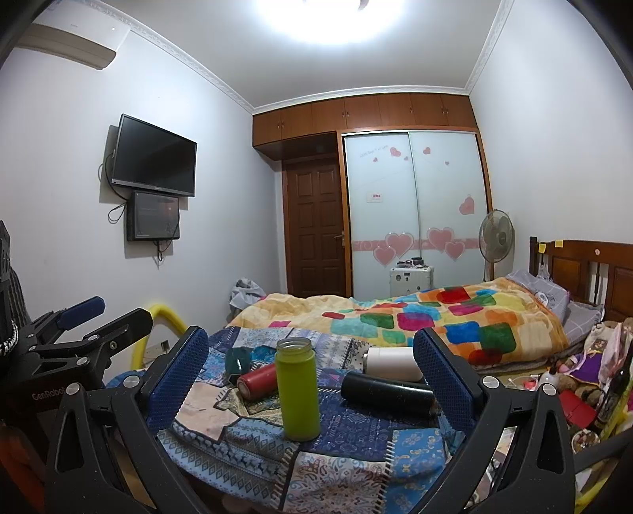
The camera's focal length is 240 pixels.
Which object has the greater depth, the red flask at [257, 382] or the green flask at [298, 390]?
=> the red flask
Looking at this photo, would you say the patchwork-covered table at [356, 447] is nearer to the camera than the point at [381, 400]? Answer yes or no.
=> yes
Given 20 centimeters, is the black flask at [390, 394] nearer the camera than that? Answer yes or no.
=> no
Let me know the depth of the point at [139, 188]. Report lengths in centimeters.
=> approx. 114 centimeters
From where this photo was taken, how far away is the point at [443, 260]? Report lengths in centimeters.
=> approx. 213 centimeters
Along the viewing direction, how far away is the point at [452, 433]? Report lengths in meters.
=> approx. 0.29 meters
